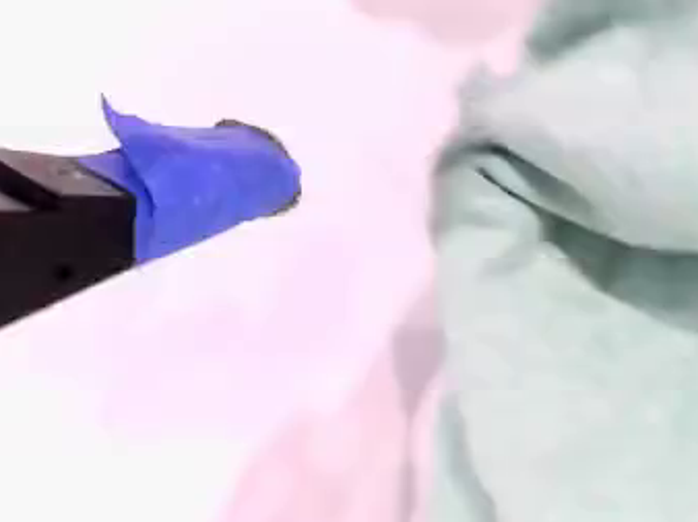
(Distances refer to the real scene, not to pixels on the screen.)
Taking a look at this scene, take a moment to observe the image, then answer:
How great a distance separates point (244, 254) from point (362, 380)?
5.3 centimetres

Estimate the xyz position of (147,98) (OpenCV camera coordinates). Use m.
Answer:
(-0.063, -0.057, 0.275)

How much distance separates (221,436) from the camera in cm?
22.3

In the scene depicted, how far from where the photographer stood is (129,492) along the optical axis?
232 millimetres

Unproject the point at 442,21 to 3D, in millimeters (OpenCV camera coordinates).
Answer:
(25, -70, 228)

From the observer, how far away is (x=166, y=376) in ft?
0.78

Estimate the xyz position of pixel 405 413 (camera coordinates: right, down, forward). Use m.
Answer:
(0.013, 0.037, 0.201)

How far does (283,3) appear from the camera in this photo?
0.852ft

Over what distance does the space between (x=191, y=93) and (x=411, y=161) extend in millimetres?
85

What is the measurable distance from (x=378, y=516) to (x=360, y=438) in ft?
0.06

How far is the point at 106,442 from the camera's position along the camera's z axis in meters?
0.24

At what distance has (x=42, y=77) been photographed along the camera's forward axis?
0.999ft

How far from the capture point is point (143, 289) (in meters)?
0.25

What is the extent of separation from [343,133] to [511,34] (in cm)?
5.2

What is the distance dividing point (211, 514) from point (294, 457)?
0.03 metres

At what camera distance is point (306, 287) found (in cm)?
22.4

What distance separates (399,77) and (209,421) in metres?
0.11

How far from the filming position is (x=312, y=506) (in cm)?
20.5
